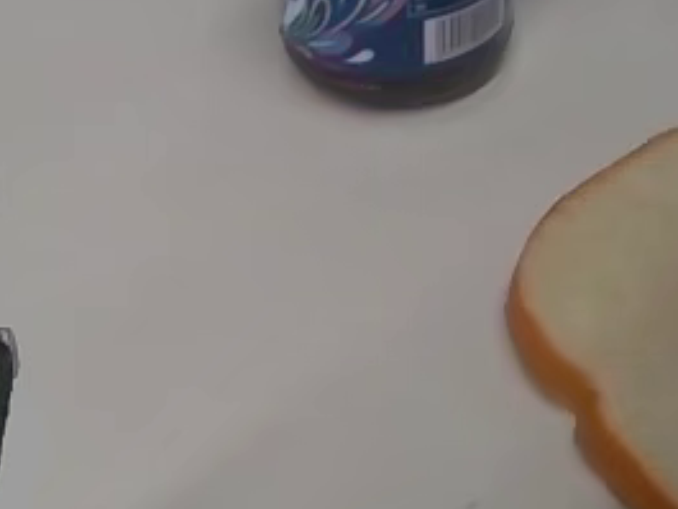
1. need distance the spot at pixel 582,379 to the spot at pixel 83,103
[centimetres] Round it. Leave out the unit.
14
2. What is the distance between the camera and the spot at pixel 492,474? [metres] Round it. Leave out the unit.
0.17
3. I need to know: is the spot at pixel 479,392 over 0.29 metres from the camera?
No
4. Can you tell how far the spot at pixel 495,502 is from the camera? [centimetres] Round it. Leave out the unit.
17
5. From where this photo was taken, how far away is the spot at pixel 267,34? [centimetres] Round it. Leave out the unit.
27
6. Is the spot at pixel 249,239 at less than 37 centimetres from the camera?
Yes
